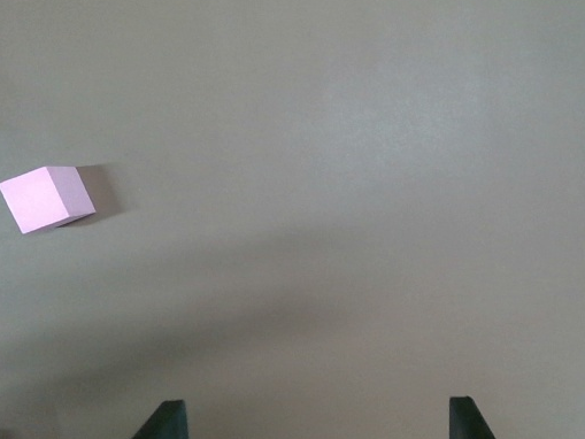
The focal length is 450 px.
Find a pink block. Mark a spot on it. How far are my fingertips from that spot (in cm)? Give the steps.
Where the fingertips would meet: pixel (320, 404), depth: about 16.4 cm
Pink block: pixel (46, 199), depth: about 50.4 cm
Ahead = object depth - fingertip depth = 50.4 - 16.4 = 34.0 cm
Right of the fingertips: about -33.6 cm
Down from the fingertips: about -10.9 cm
Total distance = sqrt(ahead^2 + right^2 + down^2) = sqrt(34.0^2 + (-33.6)^2 + (-10.9)^2) = 49.0 cm
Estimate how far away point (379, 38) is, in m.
0.55
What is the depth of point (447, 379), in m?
0.62
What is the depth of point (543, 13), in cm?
55.5
